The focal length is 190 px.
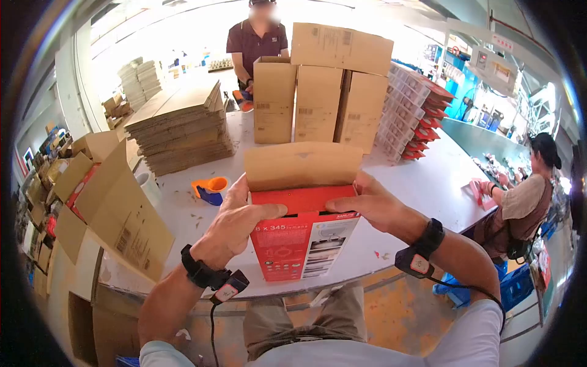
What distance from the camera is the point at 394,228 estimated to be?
25.5 centimetres

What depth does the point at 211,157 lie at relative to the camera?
82.5 cm

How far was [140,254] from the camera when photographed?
0.345 m

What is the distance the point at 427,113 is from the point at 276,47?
3.310 feet

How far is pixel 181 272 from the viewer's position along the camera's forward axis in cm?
20.9

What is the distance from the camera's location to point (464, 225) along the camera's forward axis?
63.9 centimetres

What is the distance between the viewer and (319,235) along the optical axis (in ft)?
1.043

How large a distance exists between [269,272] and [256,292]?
0.103m

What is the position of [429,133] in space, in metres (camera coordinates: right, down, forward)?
(0.652, -0.268, 0.743)

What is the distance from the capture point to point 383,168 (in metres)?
0.869

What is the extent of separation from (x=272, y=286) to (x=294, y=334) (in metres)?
0.169

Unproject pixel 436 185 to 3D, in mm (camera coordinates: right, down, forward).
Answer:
(741, -9, 811)

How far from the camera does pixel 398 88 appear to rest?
2.405 ft

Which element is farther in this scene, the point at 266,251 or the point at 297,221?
the point at 266,251

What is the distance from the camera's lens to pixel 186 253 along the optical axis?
22.3 centimetres

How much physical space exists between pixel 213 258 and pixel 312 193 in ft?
0.609

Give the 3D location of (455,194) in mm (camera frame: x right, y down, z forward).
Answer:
(873, 41, 777)

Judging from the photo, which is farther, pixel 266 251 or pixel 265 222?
pixel 266 251

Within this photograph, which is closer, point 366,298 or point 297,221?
point 297,221

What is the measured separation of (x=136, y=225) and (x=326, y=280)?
0.557m

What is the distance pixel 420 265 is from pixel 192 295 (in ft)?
1.109

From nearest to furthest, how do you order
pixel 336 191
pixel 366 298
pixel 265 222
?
pixel 265 222, pixel 336 191, pixel 366 298

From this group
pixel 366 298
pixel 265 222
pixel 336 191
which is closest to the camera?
pixel 265 222
